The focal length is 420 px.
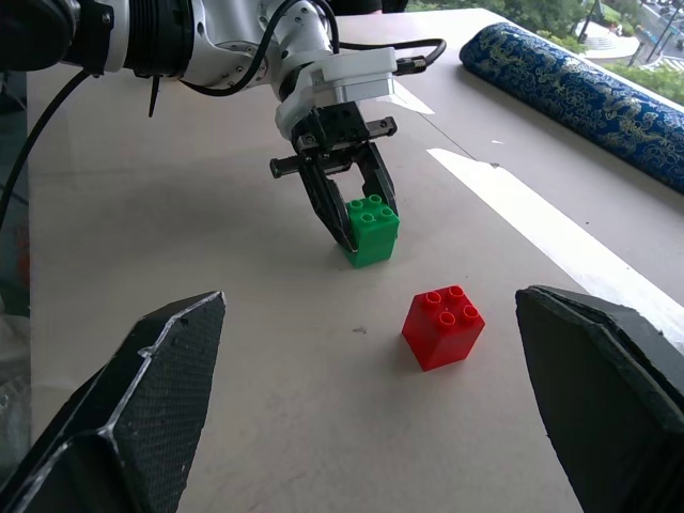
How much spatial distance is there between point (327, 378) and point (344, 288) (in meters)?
0.07

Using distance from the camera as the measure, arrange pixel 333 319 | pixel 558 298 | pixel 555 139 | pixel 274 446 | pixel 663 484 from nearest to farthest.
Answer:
1. pixel 663 484
2. pixel 558 298
3. pixel 274 446
4. pixel 333 319
5. pixel 555 139

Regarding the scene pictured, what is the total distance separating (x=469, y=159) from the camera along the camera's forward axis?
40.4cm

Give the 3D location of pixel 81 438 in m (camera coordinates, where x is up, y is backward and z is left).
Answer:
(-0.024, -0.056, 0.034)

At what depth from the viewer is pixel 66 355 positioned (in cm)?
22.4

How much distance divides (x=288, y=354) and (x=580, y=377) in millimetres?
183

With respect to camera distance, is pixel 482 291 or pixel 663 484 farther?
pixel 482 291

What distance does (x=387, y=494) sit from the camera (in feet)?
0.63

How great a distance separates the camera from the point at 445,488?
0.639 feet

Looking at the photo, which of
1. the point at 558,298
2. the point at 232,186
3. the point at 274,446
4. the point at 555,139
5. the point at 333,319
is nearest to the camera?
the point at 558,298

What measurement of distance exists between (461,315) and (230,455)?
13.3 cm

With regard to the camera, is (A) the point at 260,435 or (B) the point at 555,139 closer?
(A) the point at 260,435

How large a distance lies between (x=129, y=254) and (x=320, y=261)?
12.8cm

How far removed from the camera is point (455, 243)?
0.32 meters

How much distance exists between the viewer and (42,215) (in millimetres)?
299

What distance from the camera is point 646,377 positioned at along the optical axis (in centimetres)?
6.1

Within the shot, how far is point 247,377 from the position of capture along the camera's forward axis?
225mm

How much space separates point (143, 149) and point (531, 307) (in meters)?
0.36

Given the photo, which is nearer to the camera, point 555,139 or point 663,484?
point 663,484

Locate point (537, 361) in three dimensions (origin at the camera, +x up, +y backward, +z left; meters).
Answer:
(-0.022, -0.090, -0.043)

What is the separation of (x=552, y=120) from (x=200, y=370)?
0.51 metres

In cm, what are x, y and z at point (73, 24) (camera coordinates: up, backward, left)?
(13.0, -22.7, 14.6)

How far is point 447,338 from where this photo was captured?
215 millimetres
